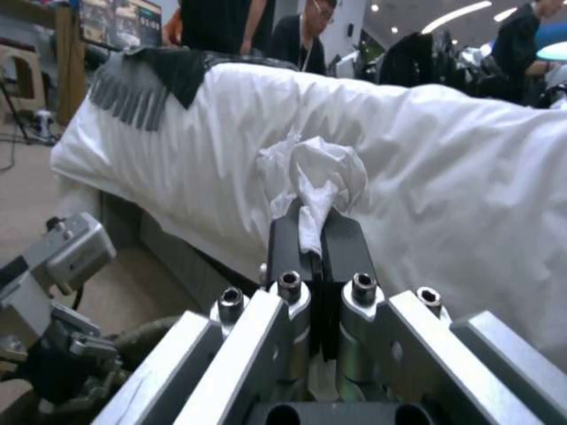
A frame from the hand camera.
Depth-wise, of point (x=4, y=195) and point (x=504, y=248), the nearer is point (x=504, y=248).
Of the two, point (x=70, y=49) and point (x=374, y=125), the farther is point (x=70, y=49).
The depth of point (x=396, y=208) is 34.6 cm.
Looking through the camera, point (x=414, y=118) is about 35.4 cm away.
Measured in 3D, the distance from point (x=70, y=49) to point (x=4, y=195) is 160.5 cm.
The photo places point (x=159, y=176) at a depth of 67.6 cm.
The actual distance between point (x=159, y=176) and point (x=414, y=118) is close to 56.0 cm.
